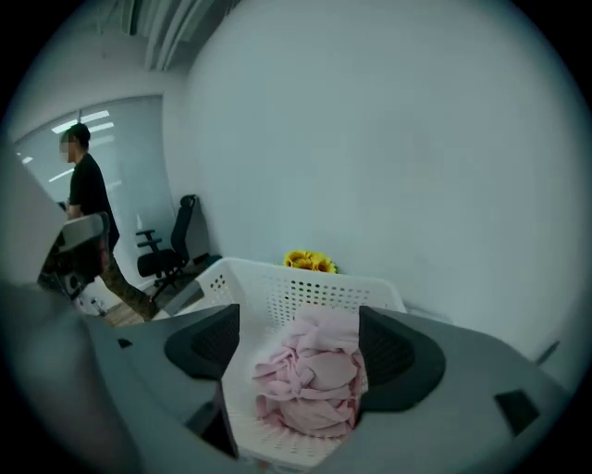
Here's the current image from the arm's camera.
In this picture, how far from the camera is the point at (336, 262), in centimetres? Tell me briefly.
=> The range from the camera to the point at (336, 262) is 50.2cm.
